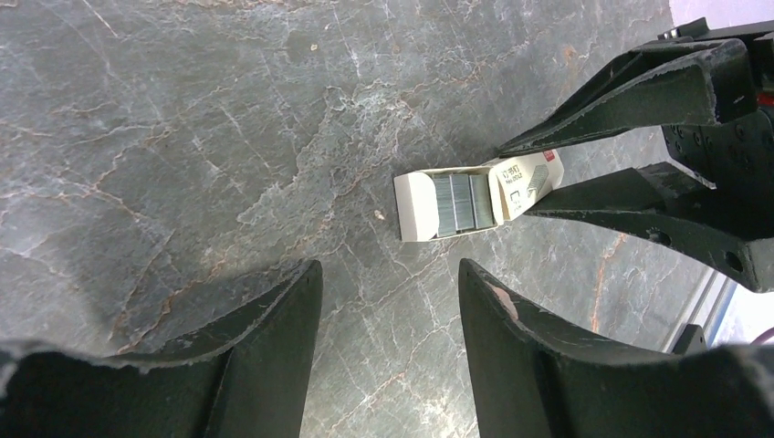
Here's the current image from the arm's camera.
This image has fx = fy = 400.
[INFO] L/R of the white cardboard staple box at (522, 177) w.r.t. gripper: right
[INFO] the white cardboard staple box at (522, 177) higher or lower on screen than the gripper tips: higher
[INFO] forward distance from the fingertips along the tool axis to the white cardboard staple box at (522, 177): 69 millimetres
